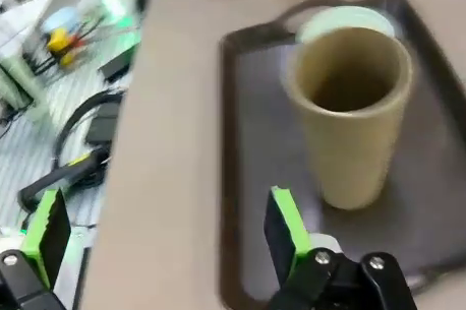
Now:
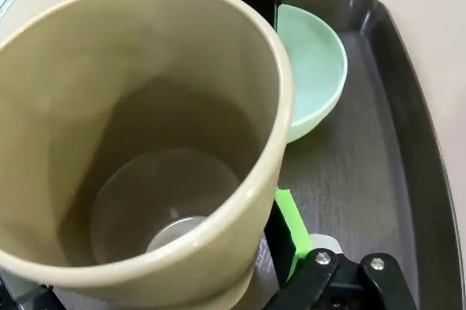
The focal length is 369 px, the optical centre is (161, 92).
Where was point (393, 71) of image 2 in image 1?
[424, 35]
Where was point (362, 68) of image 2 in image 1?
[406, 38]
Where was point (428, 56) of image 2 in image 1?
[443, 23]
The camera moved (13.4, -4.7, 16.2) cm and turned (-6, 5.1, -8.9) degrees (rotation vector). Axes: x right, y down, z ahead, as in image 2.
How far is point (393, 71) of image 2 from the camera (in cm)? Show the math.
Match in image 1: (424, 35)
Lens distortion: too large to triangulate
Depth by eye ≈ 24.4 cm
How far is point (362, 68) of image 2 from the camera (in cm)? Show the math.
Match in image 1: (406, 38)
Lens distortion: too large to triangulate
Depth by eye ≈ 26.5 cm
